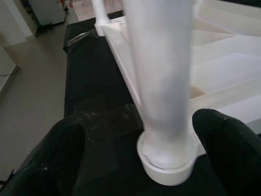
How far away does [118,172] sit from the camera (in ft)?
0.60

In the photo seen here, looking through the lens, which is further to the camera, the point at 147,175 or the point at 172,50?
the point at 147,175

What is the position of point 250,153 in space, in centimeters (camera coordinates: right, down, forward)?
(4.4, 2.1, 6.2)

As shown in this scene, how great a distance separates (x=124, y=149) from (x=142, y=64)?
0.444ft

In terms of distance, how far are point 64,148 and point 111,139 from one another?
15.4 cm

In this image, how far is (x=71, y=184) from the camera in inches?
2.74

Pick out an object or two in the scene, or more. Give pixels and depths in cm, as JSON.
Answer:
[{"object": "white table leg", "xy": [163, 82], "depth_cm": 9.6}]

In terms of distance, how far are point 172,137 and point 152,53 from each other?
0.07 meters

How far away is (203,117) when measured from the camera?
0.09 metres

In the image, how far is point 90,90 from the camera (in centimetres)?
31.3

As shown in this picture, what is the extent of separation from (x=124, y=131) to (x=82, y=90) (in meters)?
0.14

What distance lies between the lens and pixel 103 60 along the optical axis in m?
0.40

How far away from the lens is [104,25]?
0.50 metres

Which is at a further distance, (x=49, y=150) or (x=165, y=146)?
(x=165, y=146)

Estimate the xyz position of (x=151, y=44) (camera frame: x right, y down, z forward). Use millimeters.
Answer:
(10, -28, 87)

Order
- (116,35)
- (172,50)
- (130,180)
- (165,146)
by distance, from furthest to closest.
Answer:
(116,35) → (130,180) → (165,146) → (172,50)

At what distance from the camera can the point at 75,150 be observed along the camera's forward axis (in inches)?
3.00

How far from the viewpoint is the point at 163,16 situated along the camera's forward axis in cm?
7.8
